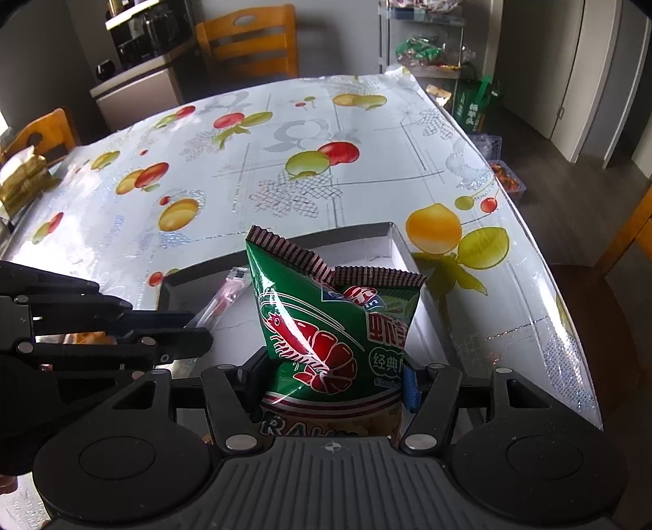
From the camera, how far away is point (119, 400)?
0.063 meters

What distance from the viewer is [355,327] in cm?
10.9

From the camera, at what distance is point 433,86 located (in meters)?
1.122

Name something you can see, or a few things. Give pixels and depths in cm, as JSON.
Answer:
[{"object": "green shrimp-cracker bag", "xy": [326, 326], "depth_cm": 10.7}]

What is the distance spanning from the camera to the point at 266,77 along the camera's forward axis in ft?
3.544

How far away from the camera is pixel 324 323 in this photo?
0.107 metres

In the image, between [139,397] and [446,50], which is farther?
[446,50]

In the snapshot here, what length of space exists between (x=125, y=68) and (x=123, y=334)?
1343 millimetres

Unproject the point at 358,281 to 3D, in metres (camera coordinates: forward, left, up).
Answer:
(0.133, -0.011, -0.001)

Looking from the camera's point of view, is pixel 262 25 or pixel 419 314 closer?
pixel 419 314

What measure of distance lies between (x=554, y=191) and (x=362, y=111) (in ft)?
5.225

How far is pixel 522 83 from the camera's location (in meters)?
1.649

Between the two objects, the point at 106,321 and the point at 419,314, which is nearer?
the point at 106,321

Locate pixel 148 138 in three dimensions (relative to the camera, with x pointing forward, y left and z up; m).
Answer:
(0.452, 0.349, 0.265)

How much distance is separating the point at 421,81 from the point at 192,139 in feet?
3.784

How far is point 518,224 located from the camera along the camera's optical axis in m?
0.220

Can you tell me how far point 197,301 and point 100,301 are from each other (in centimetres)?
11.0

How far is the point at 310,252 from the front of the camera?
131 mm
